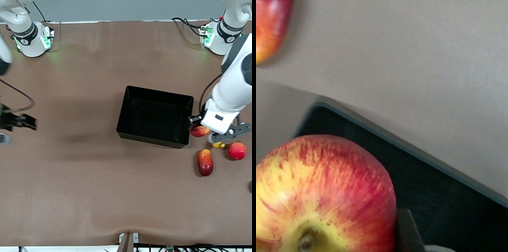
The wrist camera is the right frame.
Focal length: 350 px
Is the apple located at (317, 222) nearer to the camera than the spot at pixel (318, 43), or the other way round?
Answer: The apple located at (317, 222) is closer.
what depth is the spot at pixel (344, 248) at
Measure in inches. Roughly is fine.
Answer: Estimated at 5 in.
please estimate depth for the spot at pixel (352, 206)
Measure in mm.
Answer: 135 mm or so.
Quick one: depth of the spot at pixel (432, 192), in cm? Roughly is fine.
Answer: Approximately 49 cm.
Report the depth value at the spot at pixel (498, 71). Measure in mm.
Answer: About 460 mm.
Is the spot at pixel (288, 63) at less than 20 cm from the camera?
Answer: No
